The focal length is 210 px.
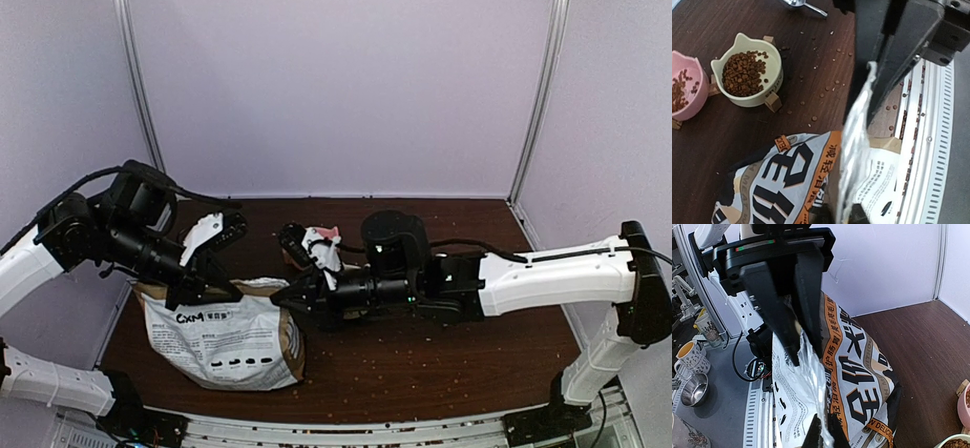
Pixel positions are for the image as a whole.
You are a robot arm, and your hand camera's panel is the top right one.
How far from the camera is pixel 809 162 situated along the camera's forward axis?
0.16m

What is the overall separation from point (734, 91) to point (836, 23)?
11.05 inches

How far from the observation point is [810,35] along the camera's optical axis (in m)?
0.45

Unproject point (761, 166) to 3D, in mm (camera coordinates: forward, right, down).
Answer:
(174, -53, 48)

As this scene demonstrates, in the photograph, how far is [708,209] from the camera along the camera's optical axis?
31.6 centimetres

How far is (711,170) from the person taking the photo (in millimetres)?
341

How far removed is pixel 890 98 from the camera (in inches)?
15.68

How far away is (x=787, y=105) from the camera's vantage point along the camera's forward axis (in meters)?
0.39

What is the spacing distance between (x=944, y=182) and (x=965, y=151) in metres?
0.09

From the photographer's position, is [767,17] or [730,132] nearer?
[730,132]

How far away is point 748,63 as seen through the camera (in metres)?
0.38

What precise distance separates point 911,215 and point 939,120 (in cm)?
20.3

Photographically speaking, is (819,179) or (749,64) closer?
(819,179)

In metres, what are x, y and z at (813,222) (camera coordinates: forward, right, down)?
(0.076, -0.004, 0.044)

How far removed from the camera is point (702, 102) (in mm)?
361

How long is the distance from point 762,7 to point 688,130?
34.9cm

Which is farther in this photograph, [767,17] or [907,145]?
[767,17]
